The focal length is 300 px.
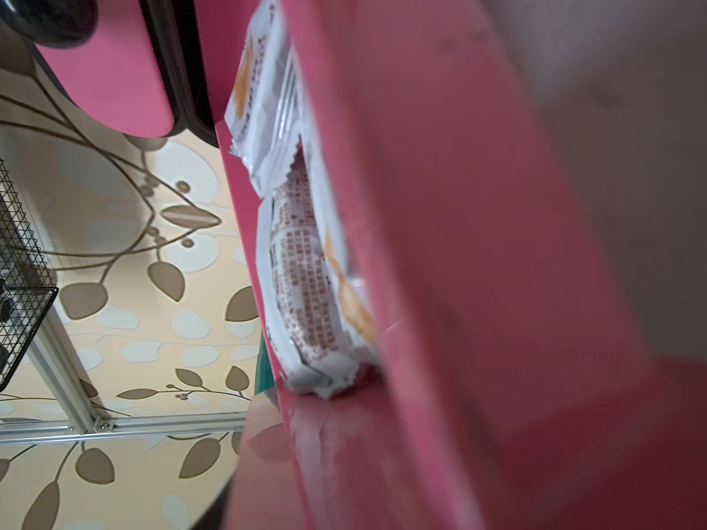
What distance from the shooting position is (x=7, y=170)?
321mm

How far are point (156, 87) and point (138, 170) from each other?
0.25 m

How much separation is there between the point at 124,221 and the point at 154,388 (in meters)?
0.42

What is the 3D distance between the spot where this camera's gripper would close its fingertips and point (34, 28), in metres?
0.17

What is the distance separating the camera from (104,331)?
512 millimetres

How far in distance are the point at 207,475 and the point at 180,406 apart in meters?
0.17

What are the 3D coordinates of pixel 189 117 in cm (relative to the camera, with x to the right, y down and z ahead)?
(-10.1, -8.5, 17.7)

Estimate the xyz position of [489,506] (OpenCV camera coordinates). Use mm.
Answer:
(17, 28, 38)

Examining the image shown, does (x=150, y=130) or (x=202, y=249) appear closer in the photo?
(x=150, y=130)

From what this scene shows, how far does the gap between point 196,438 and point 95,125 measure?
28.19 inches

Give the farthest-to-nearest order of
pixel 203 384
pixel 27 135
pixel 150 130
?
pixel 203 384
pixel 27 135
pixel 150 130

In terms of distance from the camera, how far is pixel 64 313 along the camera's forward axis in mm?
473

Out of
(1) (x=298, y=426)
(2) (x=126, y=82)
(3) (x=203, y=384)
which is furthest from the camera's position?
(3) (x=203, y=384)

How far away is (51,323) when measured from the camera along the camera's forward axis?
0.48m

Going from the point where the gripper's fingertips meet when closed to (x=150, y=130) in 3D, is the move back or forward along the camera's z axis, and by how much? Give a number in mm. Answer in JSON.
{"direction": "forward", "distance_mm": 85}

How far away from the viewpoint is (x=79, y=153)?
32.9cm

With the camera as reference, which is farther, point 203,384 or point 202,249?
point 203,384

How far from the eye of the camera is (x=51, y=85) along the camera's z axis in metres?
0.29

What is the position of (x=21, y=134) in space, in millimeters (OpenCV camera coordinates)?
(-361, -131, 307)

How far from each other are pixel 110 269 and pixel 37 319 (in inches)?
3.85

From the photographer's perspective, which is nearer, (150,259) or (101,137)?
(101,137)

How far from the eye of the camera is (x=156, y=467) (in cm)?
68.9

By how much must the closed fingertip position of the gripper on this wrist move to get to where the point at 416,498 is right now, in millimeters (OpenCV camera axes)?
(12, -16, -51)

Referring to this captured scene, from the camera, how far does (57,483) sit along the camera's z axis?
2.046 feet

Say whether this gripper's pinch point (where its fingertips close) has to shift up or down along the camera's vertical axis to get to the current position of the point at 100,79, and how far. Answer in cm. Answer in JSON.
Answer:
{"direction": "up", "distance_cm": 13.8}

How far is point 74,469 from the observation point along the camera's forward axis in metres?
0.65

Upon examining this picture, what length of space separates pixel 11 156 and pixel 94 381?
46.5 centimetres
